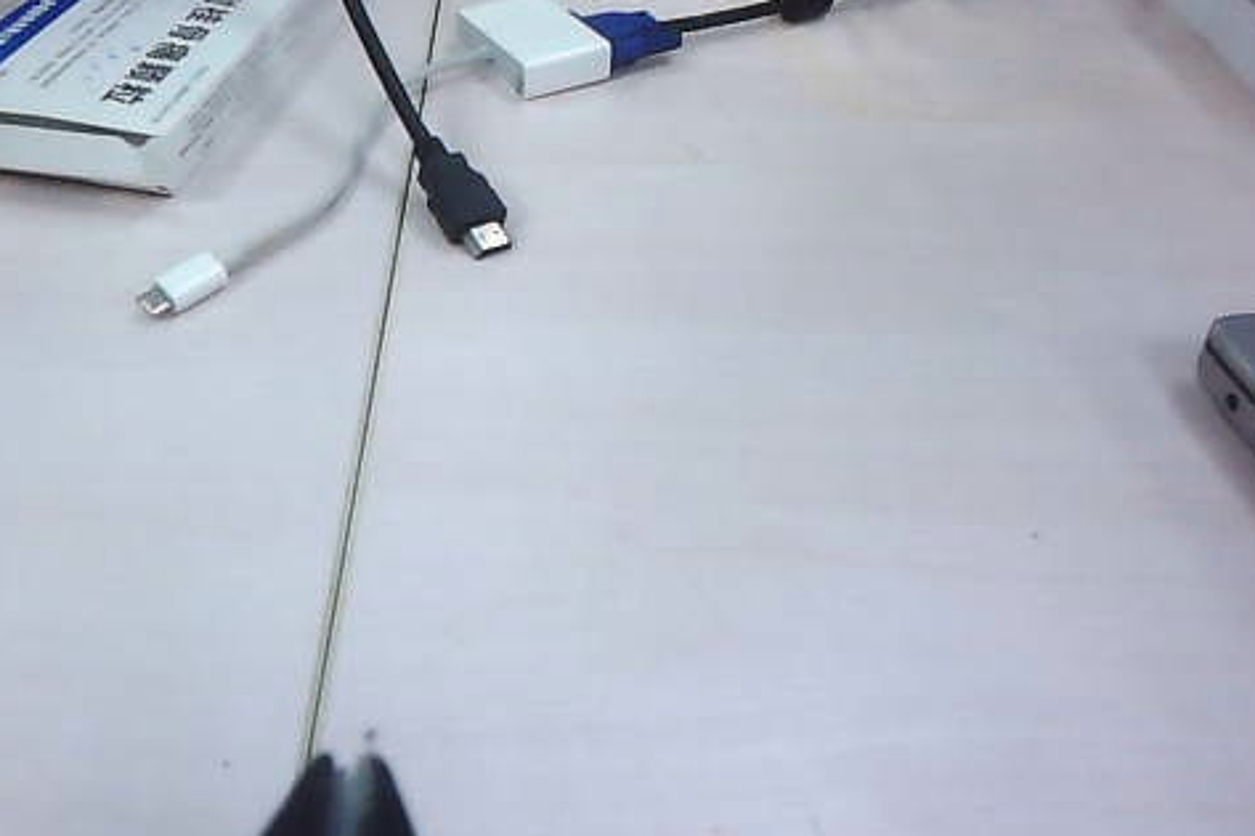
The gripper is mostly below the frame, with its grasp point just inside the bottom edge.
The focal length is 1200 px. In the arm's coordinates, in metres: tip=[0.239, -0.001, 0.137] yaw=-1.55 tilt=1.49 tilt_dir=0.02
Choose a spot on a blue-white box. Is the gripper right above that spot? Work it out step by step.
Blue-white box: at (115, 51)
Going straight down, the gripper lands: below the picture
Offset right in the picture: about -0.121 m
Offset up in the picture: about 0.351 m
Picture right, in the arm's axes = (cos(yaw), sin(yaw)) = (cos(-1.55), sin(-1.55)) = (0.021, -1.000)
Picture up, in the arm's axes = (-sin(yaw), cos(yaw)) = (1.000, 0.021)
Move = offset right * picture right + offset up * picture up = -0.121 * (0.021, -1.000) + 0.351 * (1.000, 0.021) = (0.348, 0.128) m
Goal = tip + move = (0.239, -0.001) + (0.348, 0.128) = (0.587, 0.127) m
Distance to move = sqrt(0.348^2 + 0.128^2) = 0.371 m
Lined up (within 0.02 m)? 0.371 >= 0.02, so no
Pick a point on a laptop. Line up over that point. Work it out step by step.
Laptop: at (1251, 391)
Going straight down, the gripper lands: below the picture
Offset right in the picture: about 0.202 m
Offset up in the picture: about 0.187 m
Picture right, in the arm's axes = (cos(yaw), sin(yaw)) = (cos(-1.55), sin(-1.55)) = (0.021, -1.000)
Picture up, in the arm's axes = (-sin(yaw), cos(yaw)) = (1.000, 0.021)
Move = offset right * picture right + offset up * picture up = 0.202 * (0.021, -1.000) + 0.187 * (1.000, 0.021) = (0.191, -0.198) m
Goal = tip + move = (0.239, -0.001) + (0.191, -0.198) = (0.430, -0.199) m
Distance to move = sqrt(0.191^2 + (-0.198)^2) = 0.275 m
Lined up already (within 0.02 m)? 0.275 >= 0.02, so no
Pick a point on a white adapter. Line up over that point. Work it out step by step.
White adapter: at (534, 46)
Going straight down, the gripper lands: below the picture
Offset right in the picture: about 0.030 m
Offset up in the picture: about 0.384 m
Picture right, in the arm's axes = (cos(yaw), sin(yaw)) = (cos(-1.55), sin(-1.55)) = (0.021, -1.000)
Picture up, in the arm's axes = (-sin(yaw), cos(yaw)) = (1.000, 0.021)
Move = offset right * picture right + offset up * picture up = 0.030 * (0.021, -1.000) + 0.384 * (1.000, 0.021) = (0.385, -0.022) m
Goal = tip + move = (0.239, -0.001) + (0.385, -0.022) = (0.624, -0.023) m
Distance to move = sqrt(0.385^2 + (-0.022)^2) = 0.386 m
Lined up already (within 0.02 m)? 0.386 >= 0.02, so no
